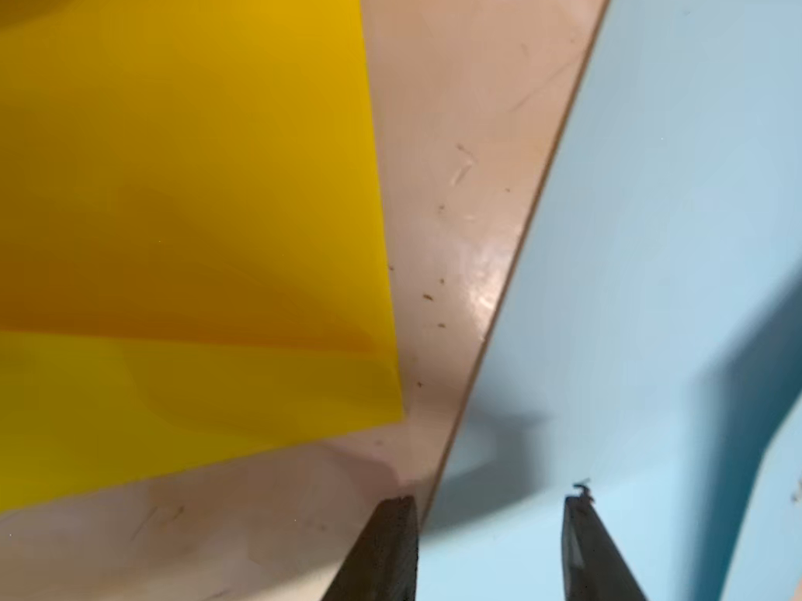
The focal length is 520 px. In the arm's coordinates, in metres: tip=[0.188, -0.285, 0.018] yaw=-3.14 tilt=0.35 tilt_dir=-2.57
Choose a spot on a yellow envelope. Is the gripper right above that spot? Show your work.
Yellow envelope: at (60, 266)
Where the gripper would land: (464, 494)
Error right in the picture ≈ -0.058 m
Error up in the picture ≈ 0.052 m
Picture right, in the arm's axes = (cos(yaw), sin(yaw)) = (cos(-3.14), sin(-3.14)) = (-1.000, -0.002)
Picture up, in the arm's axes = (-sin(yaw), cos(yaw)) = (0.002, -1.000)
Move = error right × picture right + error up × picture up = -0.058 × (-1.000, -0.002) + 0.052 × (0.002, -1.000) = (0.058, -0.052) m
Target = tip + move = (0.188, -0.285) + (0.058, -0.052) = (0.246, -0.337) m
Distance to move = √(0.058² + (-0.052)²) = 0.078 m
Lined up (within 0.02 m)? 0.078 ≥ 0.02, so no
